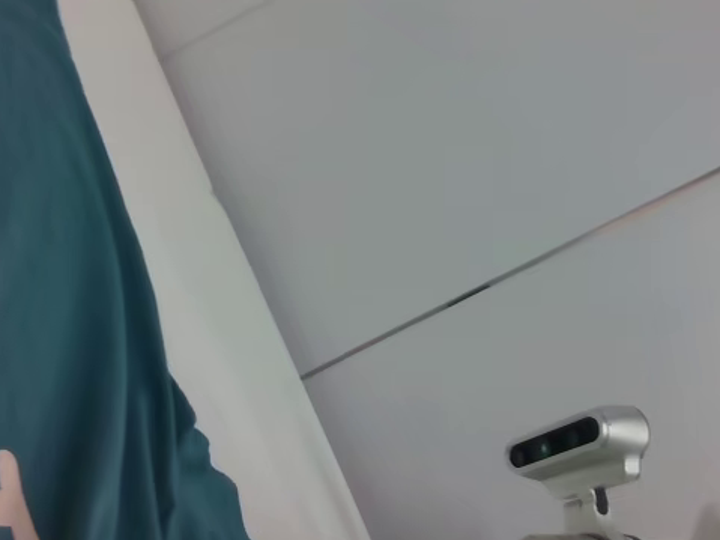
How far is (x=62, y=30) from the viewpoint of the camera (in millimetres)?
641

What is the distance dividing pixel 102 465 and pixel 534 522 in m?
0.562

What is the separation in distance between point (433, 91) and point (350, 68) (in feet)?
0.296

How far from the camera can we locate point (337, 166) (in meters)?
0.928

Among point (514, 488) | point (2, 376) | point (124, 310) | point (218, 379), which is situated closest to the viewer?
point (2, 376)

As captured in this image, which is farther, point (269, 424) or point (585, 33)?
point (585, 33)

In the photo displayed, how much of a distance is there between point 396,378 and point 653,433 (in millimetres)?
235

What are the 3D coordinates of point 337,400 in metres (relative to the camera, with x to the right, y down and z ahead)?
(-0.022, 0.127, 0.884)

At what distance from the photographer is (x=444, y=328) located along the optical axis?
879mm

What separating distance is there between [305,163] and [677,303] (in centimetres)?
38.0

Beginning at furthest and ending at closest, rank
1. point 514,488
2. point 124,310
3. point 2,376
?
point 514,488 > point 124,310 > point 2,376

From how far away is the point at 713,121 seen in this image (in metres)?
0.862

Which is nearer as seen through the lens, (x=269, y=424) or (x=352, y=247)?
(x=269, y=424)

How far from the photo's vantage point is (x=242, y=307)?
78.1 centimetres

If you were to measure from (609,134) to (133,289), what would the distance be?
1.780 ft

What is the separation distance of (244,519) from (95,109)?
0.310 metres

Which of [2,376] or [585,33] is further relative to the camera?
[585,33]

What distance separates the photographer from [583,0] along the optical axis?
2.983 feet

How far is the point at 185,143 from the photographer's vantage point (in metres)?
0.887

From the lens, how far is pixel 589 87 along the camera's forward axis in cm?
89.2

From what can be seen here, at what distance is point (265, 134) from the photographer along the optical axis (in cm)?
94.8

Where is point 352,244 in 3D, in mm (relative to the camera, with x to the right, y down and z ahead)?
(-7, -25, 910)

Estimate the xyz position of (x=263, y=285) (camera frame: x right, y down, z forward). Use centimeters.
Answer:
(-9.6, 1.5, 91.0)
